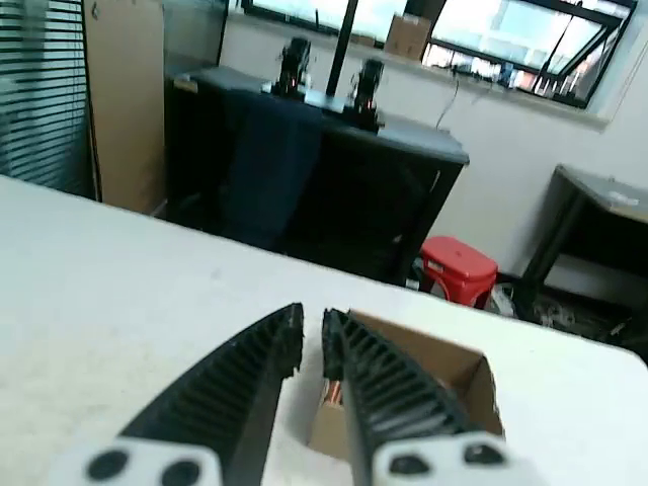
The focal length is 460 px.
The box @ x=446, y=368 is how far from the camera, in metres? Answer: 0.49
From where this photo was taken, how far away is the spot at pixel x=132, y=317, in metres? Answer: 0.45
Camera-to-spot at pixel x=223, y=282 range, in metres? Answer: 0.55
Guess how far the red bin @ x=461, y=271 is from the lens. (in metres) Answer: 1.61
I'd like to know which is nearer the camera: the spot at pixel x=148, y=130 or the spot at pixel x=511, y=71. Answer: spot at pixel x=148, y=130
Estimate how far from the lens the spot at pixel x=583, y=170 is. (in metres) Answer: 2.17
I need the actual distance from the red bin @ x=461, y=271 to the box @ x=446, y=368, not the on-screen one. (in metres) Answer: 1.17
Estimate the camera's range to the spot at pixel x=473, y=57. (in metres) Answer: 2.01
